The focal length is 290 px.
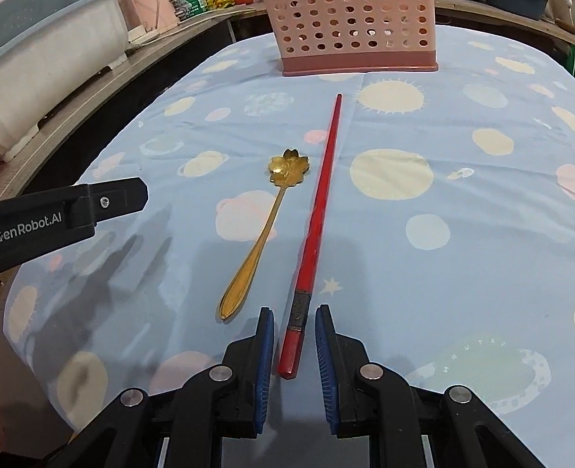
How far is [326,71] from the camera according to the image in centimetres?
29.3

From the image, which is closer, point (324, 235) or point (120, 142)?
point (324, 235)

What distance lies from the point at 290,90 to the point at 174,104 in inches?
6.60

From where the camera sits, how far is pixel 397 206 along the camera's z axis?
0.16 meters

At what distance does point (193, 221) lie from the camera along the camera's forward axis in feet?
0.62

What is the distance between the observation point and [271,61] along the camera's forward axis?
368mm

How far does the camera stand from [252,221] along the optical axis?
0.17 metres

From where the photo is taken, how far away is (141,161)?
0.876ft

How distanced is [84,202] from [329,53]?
0.29m

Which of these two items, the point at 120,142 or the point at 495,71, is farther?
the point at 120,142

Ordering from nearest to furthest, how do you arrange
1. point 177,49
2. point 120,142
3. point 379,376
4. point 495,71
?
point 379,376 < point 495,71 < point 120,142 < point 177,49

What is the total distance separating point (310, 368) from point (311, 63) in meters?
0.31

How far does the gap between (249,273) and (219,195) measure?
2.88 inches

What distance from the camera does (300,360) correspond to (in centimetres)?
11.7

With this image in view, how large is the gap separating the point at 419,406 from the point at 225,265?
0.401ft

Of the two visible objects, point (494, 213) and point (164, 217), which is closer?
point (494, 213)

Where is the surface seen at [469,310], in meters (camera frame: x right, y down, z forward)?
(0.082, 0.034, 0.110)

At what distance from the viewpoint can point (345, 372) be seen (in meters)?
0.08

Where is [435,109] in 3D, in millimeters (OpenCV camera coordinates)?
(124, -106, 208)

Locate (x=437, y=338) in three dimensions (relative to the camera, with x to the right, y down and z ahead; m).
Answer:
(0.064, 0.044, 0.108)

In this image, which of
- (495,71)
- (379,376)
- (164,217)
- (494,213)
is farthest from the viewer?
(495,71)

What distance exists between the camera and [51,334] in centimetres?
15.7

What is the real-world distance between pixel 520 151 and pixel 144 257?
27.9 cm
